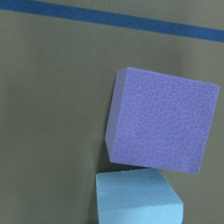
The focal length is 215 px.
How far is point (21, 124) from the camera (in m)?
0.185
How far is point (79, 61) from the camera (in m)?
0.181
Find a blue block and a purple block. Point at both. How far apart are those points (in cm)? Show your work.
Blue block: at (135, 201), depth ~ 15.1 cm
Purple block: at (163, 126), depth ~ 13.5 cm
Gap in the image plane ~ 5.6 cm
Depth gap = 15.1 - 13.5 = 1.6 cm
Total distance = sqrt(gap in the image plane**2 + depth gap**2) = sqrt(5.6**2 + 1.6**2) = 5.8 cm
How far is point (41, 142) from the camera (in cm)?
18.9
